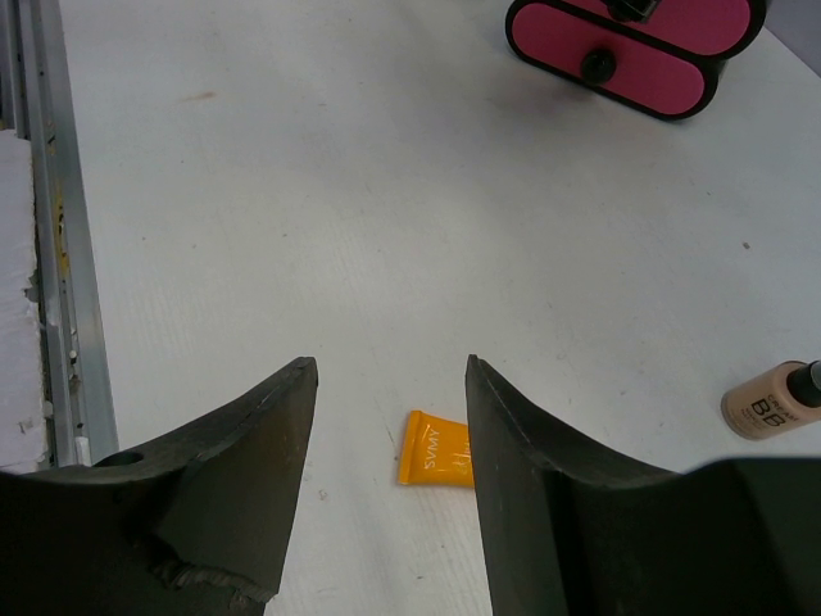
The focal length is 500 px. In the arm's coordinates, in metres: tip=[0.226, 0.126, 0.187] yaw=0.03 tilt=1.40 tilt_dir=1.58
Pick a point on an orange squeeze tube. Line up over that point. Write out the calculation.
Orange squeeze tube: pixel (438, 445)
Spot straight below the gripper: (372, 485)
Gap right in the image ≈ 0.038 m
Gap up in the image ≈ 0.021 m
Image right, in the arm's axes = (cos(yaw), sin(yaw)) = (cos(0.03), sin(0.03)) = (1.000, 0.030)
Image up, in the arm's axes = (-sin(yaw), cos(yaw)) = (-0.030, 1.000)
Move = gap right · image right + gap up · image up = 0.038 · (1.000, 0.030) + 0.021 · (-0.030, 1.000) = (0.037, 0.022) m
Target = tip + move = (0.226, 0.126) + (0.037, 0.022) = (0.263, 0.148) m
Distance to move = √(0.037² + 0.022²) = 0.043 m
Already lined up (within 0.02 m)? 0.043 ≥ 0.02, so no
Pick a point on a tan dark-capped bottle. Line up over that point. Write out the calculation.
Tan dark-capped bottle: pixel (776, 403)
Spot straight below the gripper: (372, 485)
Gap right in the image ≈ 0.234 m
Gap up in the image ≈ 0.041 m
Image right, in the arm's axes = (cos(yaw), sin(yaw)) = (cos(0.03), sin(0.03)) = (1.000, 0.030)
Image up, in the arm's axes = (-sin(yaw), cos(yaw)) = (-0.030, 1.000)
Move = gap right · image right + gap up · image up = 0.234 · (1.000, 0.030) + 0.041 · (-0.030, 1.000) = (0.233, 0.048) m
Target = tip + move = (0.226, 0.126) + (0.233, 0.048) = (0.459, 0.174) m
Distance to move = √(0.233² + 0.048²) = 0.238 m
Already lined up (within 0.02 m)? 0.238 ≥ 0.02, so no
